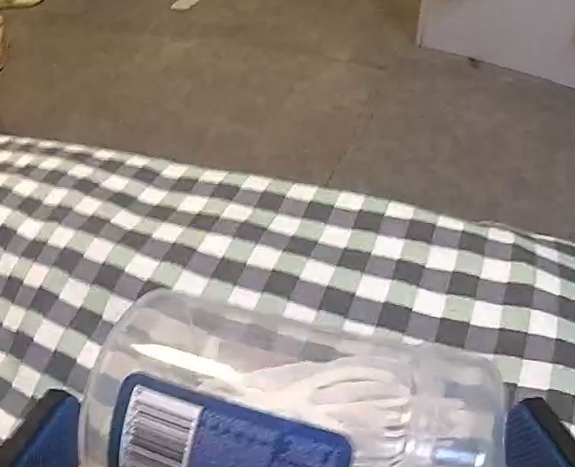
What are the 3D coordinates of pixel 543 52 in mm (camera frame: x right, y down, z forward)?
(640, -461, 1130)

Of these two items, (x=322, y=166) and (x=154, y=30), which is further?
(x=154, y=30)

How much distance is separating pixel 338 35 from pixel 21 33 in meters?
1.054

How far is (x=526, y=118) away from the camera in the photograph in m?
1.078

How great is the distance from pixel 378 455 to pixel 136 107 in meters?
1.163

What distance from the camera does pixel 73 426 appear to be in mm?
102

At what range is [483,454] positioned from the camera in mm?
89

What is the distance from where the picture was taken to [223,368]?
0.104 m

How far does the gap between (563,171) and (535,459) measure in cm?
103.8

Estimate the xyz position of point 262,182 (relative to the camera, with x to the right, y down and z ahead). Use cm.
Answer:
(-1.0, -2.1, 21.7)

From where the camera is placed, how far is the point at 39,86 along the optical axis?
1.246 m

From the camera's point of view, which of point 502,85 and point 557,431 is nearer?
point 557,431

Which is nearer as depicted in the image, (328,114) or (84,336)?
(84,336)

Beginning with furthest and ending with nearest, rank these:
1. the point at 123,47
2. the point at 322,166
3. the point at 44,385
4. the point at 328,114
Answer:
the point at 123,47, the point at 328,114, the point at 322,166, the point at 44,385

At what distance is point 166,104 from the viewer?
3.730ft

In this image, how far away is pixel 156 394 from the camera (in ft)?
0.330

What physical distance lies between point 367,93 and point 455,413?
1.113 metres

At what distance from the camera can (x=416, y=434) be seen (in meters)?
0.091

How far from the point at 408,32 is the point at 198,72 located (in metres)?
0.585

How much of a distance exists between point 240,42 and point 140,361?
1.333m

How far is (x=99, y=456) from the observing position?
10.1 cm

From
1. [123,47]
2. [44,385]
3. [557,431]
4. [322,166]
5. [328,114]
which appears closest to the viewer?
[557,431]

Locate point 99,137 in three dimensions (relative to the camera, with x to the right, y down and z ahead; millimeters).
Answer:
(-414, -213, 1076)
